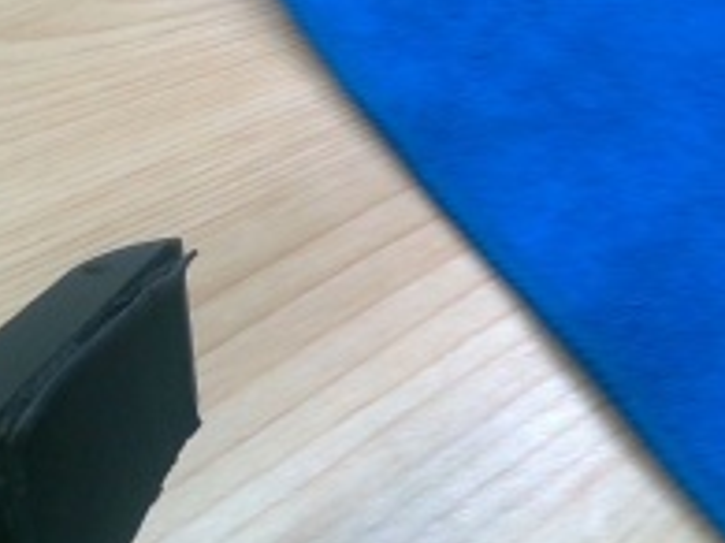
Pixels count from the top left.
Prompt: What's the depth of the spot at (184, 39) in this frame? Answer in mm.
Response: That's 216mm.

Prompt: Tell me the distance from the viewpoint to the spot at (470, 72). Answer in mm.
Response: 204mm.

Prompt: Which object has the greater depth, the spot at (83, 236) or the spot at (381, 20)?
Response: The spot at (381, 20) is deeper.

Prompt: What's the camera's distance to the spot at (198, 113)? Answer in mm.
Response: Close to 201mm.

